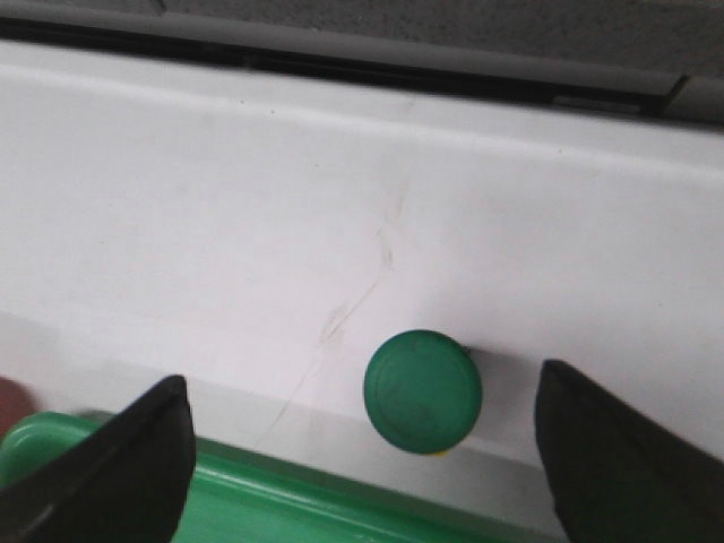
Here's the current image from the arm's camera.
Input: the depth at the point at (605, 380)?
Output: 24.3 cm
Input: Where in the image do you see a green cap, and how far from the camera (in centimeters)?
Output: (424, 390), 17.9 cm
